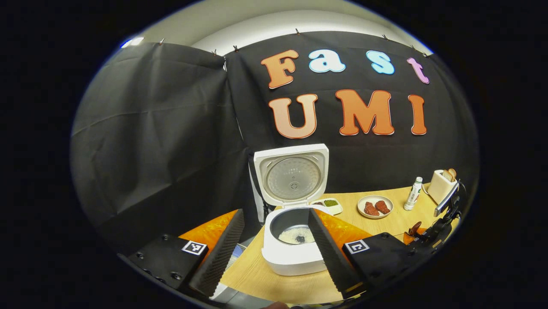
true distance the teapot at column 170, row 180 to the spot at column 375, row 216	No teapot in this image.
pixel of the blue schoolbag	No blue schoolbag in view.
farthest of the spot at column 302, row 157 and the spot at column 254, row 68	The spot at column 254, row 68.
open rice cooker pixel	column 293, row 249
